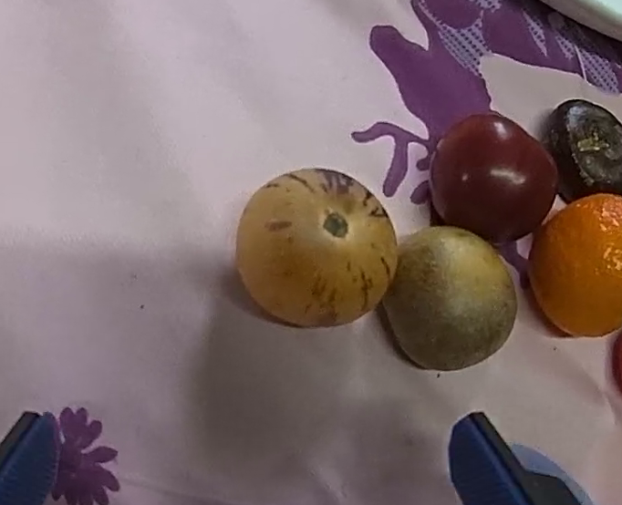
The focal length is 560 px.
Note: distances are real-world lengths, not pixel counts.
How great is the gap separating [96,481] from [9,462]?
0.153 ft

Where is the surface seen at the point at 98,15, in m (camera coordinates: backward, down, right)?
(-0.175, -0.084, -0.072)

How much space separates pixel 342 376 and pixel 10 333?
0.094 metres

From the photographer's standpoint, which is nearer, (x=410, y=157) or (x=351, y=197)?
(x=351, y=197)

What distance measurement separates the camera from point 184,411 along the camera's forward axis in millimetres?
143

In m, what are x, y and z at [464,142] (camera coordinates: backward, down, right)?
(-0.161, -0.033, 0.046)

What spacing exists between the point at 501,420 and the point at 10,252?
0.516 ft

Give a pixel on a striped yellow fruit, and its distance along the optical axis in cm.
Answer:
[315, 245], 13.4 cm

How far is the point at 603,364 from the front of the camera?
18.2 cm

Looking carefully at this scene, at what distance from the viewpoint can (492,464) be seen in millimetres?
97

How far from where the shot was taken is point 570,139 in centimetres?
18.5

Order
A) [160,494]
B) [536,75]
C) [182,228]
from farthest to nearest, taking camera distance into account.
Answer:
[536,75]
[182,228]
[160,494]

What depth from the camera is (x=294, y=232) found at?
13.4 cm

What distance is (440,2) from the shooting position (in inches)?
8.42

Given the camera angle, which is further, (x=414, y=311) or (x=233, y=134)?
(x=233, y=134)

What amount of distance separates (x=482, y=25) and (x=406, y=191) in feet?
0.302

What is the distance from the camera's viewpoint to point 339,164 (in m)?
0.179

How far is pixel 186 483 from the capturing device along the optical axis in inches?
5.38
